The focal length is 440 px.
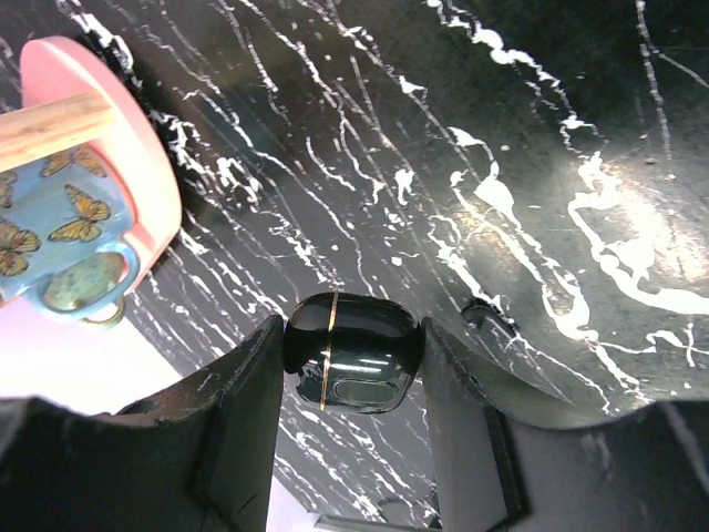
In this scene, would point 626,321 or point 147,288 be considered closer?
point 626,321

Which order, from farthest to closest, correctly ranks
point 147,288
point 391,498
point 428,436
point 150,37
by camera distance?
point 147,288 > point 391,498 > point 428,436 > point 150,37

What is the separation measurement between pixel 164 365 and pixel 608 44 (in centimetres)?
77.4

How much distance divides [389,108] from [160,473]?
187 mm

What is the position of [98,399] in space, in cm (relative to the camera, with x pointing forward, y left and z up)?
(69.7, 42.3, -20.9)

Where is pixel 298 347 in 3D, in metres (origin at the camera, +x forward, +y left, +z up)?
(0.133, 0.019, -0.024)

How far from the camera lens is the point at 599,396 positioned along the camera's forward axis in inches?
8.98

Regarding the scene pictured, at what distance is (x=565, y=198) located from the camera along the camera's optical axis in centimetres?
18.0

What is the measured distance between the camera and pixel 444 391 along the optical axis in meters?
0.102

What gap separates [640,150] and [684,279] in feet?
0.187

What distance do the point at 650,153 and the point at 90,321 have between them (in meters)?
0.469

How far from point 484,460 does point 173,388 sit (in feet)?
0.199

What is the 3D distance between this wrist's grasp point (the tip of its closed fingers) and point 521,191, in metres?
0.100

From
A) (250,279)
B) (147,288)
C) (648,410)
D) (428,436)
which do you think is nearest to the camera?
(648,410)

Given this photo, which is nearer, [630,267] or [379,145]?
[630,267]

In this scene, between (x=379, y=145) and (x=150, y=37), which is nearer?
(x=379, y=145)

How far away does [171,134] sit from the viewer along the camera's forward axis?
329 mm

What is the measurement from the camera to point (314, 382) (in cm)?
13.8

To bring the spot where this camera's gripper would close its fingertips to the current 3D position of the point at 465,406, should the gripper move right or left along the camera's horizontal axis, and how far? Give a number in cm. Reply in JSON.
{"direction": "right", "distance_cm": 2.2}

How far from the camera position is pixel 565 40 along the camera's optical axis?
149 mm

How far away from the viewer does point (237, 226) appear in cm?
34.8

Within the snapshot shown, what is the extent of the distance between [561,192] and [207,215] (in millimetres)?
283

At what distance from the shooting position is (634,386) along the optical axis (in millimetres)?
212

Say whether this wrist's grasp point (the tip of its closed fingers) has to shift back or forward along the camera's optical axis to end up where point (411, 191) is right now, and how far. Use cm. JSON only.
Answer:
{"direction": "forward", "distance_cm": 7.6}

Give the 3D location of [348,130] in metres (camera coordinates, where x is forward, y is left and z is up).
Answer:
(0.228, 0.005, 0.074)

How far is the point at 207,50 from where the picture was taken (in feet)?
0.837

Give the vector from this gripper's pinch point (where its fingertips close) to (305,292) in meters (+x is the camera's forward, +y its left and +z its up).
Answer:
(0.195, 0.041, 0.003)
